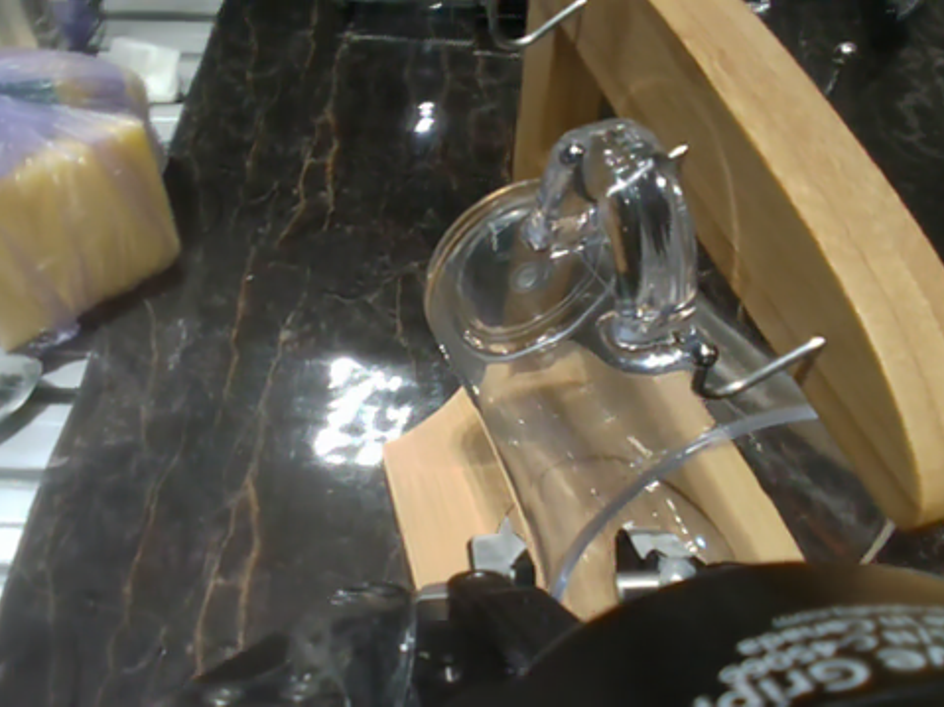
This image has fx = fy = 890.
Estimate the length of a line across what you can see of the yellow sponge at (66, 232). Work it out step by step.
Actual size: about 7.5 cm
Edge pixels: (25, 159), (104, 298)
Size in pixels = sqrt((104 - 25)^2 + (298 - 159)^2) = 160 px
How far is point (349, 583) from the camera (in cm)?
35.4
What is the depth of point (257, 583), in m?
0.354
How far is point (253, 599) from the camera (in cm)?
34.9
